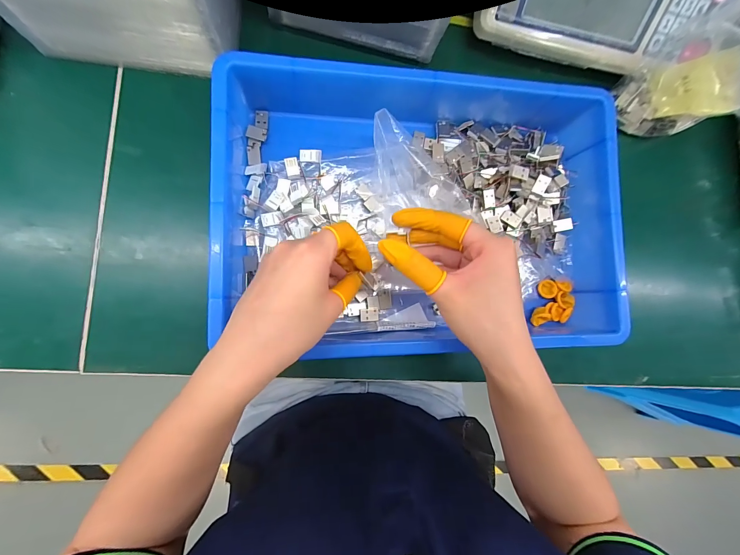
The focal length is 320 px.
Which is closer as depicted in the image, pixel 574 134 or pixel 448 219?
pixel 448 219

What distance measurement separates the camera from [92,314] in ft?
0.915

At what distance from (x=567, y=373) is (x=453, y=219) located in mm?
252

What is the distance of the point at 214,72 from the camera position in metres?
0.247

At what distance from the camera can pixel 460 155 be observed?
328 mm

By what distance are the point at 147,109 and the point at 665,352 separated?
618 millimetres

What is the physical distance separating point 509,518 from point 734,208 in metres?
0.481

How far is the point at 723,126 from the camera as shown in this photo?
40.5 centimetres

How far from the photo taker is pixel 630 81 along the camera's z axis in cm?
35.9

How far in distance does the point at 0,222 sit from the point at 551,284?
0.519 meters

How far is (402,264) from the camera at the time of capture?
0.217 meters

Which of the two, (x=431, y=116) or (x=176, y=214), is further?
(x=431, y=116)

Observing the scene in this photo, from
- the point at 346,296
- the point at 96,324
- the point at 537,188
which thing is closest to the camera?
the point at 346,296

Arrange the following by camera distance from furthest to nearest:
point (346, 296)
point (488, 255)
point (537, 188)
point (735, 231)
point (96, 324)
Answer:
point (735, 231) → point (537, 188) → point (96, 324) → point (346, 296) → point (488, 255)

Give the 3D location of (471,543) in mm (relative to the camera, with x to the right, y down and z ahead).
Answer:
(66, 172, 206)

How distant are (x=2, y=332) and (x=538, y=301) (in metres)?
0.499

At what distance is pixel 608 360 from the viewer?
0.368m

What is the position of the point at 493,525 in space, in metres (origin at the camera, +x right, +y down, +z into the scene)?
(0.091, 0.182, 0.234)

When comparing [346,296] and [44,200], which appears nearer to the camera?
[346,296]

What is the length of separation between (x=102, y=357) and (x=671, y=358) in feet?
1.992

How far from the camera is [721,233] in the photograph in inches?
16.45

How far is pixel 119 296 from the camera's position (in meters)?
0.281

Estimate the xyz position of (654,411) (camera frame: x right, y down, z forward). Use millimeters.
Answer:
(947, 447, 1060)
